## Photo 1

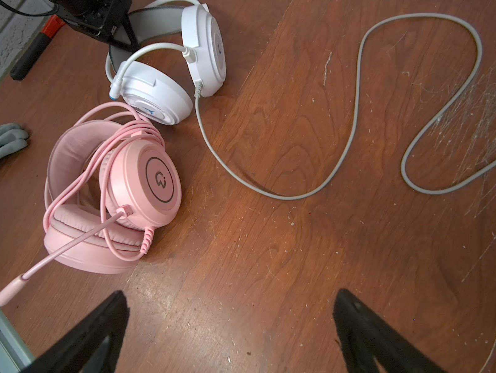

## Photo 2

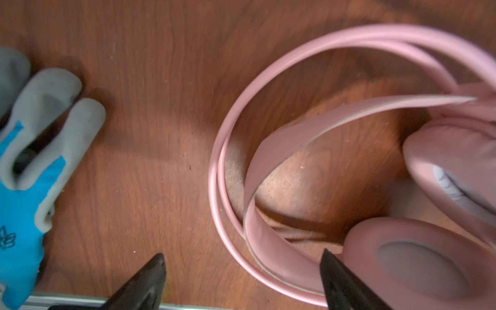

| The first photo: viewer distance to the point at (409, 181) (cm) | 25.2 |
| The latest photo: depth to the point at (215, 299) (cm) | 20.9 |
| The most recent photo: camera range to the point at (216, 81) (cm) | 12.0 |
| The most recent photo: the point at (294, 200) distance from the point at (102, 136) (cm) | 16.3 |
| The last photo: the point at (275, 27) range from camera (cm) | 11.1 |
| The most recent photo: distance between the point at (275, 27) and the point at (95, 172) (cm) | 16.6 |
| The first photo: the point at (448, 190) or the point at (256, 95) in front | point at (448, 190) |
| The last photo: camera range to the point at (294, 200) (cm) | 16.2 |
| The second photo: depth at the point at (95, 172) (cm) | 13.9 |
